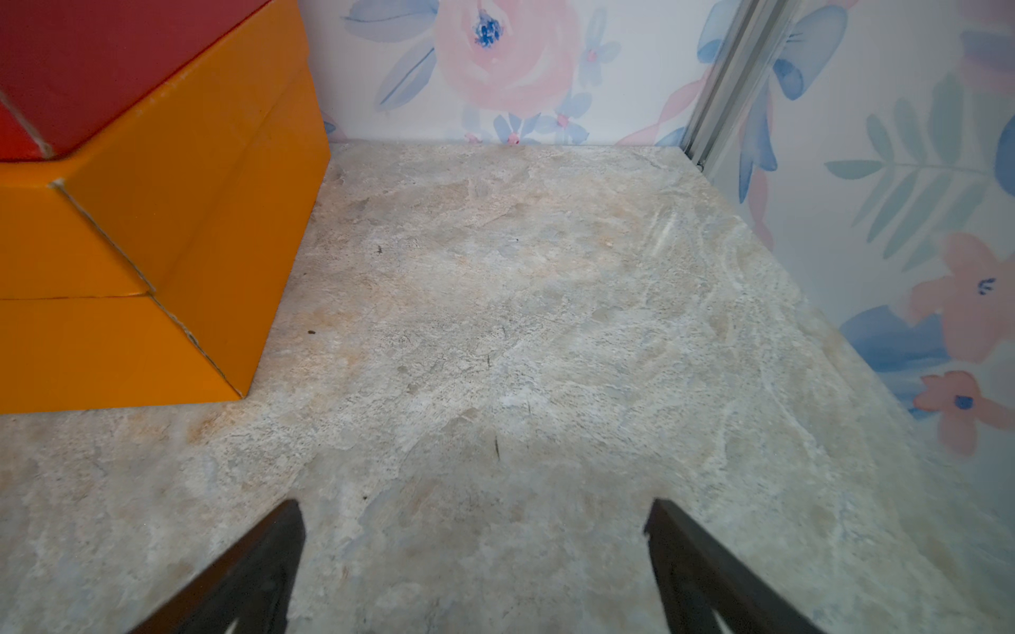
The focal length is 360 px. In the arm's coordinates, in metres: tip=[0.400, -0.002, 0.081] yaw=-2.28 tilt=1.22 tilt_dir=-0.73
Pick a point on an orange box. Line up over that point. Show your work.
Orange box: at (153, 230)
Going straight down, the gripper lands at: (479, 571)
Gap right in the image ≈ -0.122 m
Gap up in the image ≈ 0.080 m
Image right, in the arm's axes = (cos(yaw), sin(yaw)) = (cos(-2.28), sin(-2.28)) = (-0.651, -0.759)
Image up, in the arm's axes = (-sin(yaw), cos(yaw)) = (0.759, -0.651)
Move = gap right * image right + gap up * image up = -0.122 * (-0.651, -0.759) + 0.080 * (0.759, -0.651) = (0.140, 0.041) m
Goal = tip + move = (0.400, -0.002) + (0.140, 0.041) = (0.540, 0.039) m
Length of the move = sqrt(0.140^2 + 0.041^2) = 0.146 m
Lined up already (within 0.02 m)? 0.146 >= 0.02, so no
